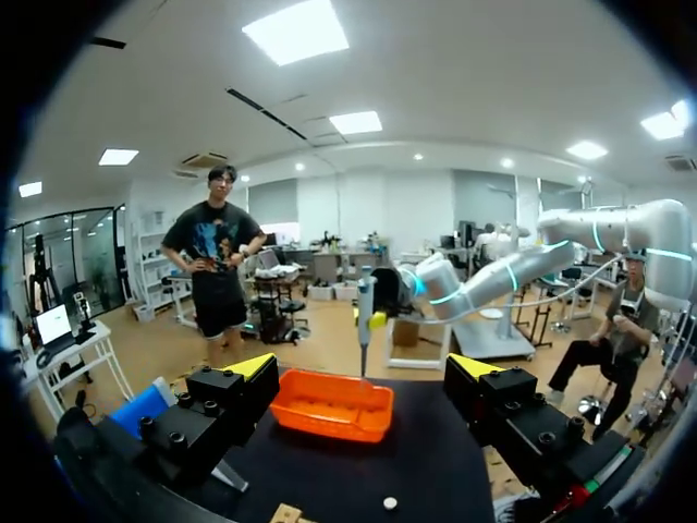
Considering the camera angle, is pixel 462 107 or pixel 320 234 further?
pixel 320 234

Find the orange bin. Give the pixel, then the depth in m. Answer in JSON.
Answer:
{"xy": [331, 404], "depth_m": 0.560}

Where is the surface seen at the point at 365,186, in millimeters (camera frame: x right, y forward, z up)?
(132, 4955, 1930)

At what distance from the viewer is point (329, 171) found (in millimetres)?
4929

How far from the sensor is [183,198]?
3710 mm

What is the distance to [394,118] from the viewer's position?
2.47 m

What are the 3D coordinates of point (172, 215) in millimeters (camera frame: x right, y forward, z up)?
(-3806, 3465, 1175)

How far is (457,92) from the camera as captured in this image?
1650mm

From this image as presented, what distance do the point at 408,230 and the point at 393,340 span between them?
3.28m

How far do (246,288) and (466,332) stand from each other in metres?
2.76

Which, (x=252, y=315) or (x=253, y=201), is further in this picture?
(x=253, y=201)

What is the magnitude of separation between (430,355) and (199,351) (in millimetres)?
2500

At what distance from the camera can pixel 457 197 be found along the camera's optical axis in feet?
15.69

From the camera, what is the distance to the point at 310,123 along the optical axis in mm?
2518

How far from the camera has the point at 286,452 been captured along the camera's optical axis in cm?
38.6

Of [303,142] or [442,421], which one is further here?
[303,142]

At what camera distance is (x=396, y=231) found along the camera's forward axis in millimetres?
5111

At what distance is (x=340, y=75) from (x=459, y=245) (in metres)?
4.18
